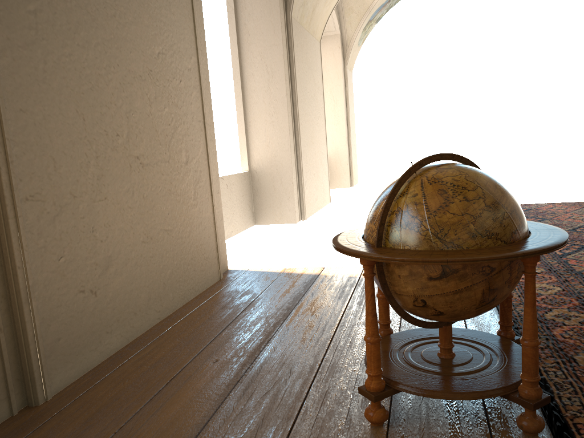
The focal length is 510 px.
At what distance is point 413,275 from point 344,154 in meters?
15.5

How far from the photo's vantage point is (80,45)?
3842 millimetres

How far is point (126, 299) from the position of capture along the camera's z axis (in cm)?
431

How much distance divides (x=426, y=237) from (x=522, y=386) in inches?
35.6

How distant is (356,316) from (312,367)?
3.64 feet

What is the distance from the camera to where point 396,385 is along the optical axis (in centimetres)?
274

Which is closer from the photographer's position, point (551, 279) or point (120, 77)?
point (120, 77)

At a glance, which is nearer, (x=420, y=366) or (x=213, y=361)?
(x=420, y=366)

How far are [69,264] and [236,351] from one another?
4.59ft

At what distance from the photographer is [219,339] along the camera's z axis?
13.9 feet

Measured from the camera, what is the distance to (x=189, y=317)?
489 centimetres

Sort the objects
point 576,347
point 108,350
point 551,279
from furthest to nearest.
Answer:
point 551,279 → point 108,350 → point 576,347

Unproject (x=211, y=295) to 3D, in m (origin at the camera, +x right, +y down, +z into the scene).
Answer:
(-0.89, 0.73, 5.58)

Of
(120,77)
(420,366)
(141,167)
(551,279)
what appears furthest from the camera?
(551,279)

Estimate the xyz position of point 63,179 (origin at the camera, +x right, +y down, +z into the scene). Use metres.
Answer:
(-1.63, -0.35, 3.60)

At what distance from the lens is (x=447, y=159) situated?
2.87 meters

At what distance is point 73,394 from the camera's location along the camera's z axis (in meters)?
3.44

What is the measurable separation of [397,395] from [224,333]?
5.88ft

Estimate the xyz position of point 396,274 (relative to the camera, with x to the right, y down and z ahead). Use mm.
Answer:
(551, 239, 2660)

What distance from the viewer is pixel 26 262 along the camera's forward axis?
3.23m

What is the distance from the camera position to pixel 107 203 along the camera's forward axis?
410 cm

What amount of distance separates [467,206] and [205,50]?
475 cm

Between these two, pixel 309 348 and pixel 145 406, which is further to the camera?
pixel 309 348
